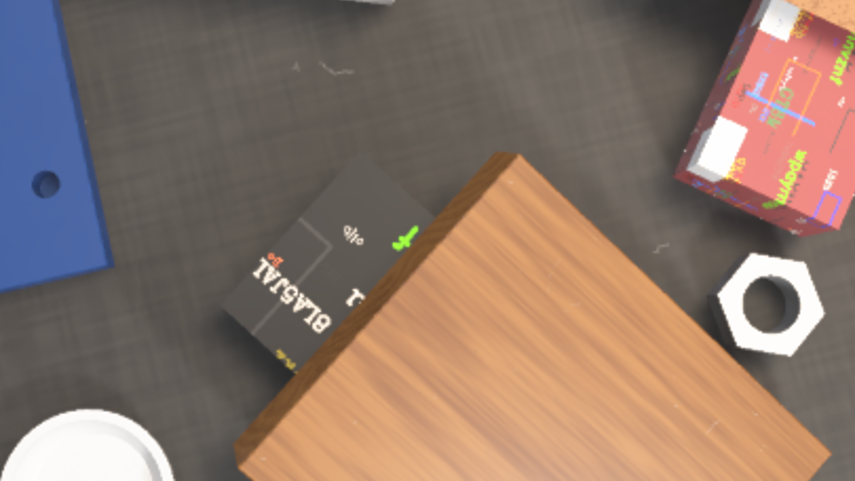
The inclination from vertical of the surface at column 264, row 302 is 90°.
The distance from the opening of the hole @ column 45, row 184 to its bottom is 1 cm.
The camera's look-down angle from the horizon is 86°.
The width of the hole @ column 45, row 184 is 1 cm.
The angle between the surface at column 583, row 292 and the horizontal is 14°.
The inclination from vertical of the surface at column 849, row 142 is 90°.
